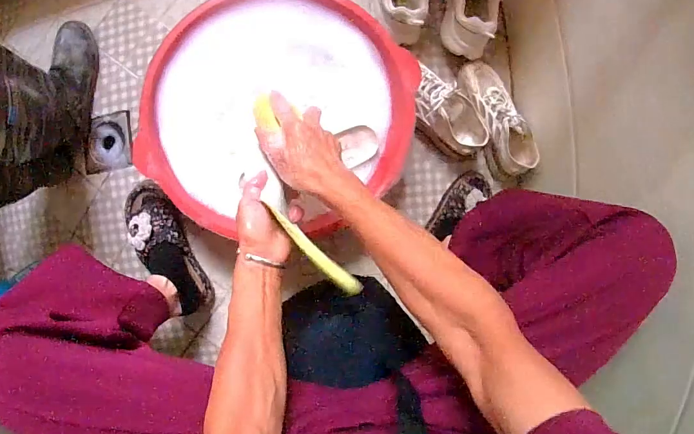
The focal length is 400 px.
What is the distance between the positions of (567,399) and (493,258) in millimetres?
302

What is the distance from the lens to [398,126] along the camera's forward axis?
58.8cm

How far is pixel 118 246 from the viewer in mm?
659

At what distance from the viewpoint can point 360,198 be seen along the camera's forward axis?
38.6 centimetres

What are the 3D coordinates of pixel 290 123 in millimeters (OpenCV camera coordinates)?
(-62, -106, 433)

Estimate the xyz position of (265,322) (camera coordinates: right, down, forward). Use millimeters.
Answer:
(-82, 106, 384)

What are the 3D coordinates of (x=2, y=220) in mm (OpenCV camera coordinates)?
(-728, -13, 601)

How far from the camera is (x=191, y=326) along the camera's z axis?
2.339 ft

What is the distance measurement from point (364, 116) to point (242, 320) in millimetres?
374

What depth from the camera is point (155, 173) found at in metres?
0.53

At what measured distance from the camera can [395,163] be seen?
1.929 feet

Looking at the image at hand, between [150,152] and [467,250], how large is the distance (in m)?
0.49

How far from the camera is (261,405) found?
0.33 m

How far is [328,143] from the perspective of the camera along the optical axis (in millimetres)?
446

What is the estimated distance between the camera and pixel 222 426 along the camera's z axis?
1.010 feet
